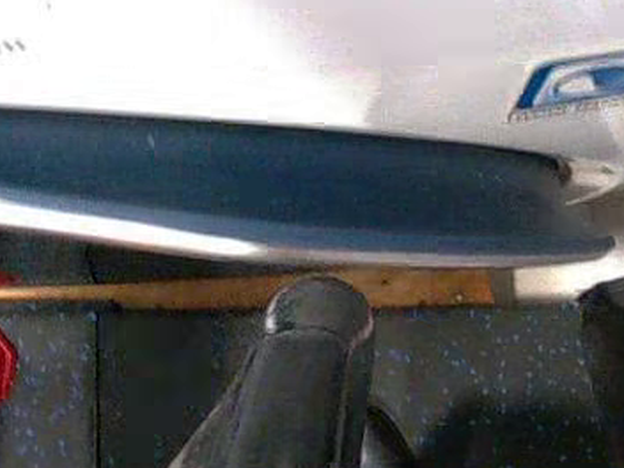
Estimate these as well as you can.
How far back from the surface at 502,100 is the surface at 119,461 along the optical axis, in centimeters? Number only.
49.1

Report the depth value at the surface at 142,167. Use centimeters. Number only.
14.7

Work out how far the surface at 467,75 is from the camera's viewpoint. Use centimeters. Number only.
13.6

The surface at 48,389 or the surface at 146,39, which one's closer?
surface at 146,39

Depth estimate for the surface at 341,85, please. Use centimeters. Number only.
13.7

